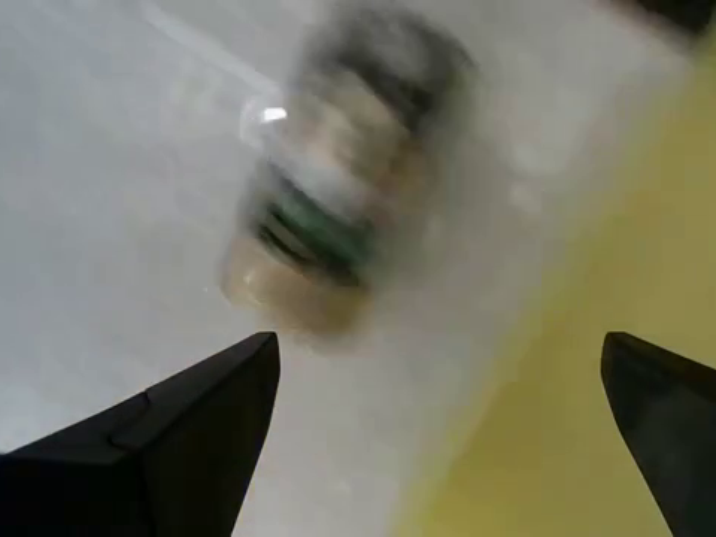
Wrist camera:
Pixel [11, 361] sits 27.5 cm from the camera.
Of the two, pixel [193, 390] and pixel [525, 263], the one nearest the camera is pixel [193, 390].
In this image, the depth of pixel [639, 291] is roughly 19.8 cm.
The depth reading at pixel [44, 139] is 25.3 cm.
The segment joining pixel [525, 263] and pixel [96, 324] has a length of 21.7 cm.
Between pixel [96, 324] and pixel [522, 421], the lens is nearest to pixel [522, 421].
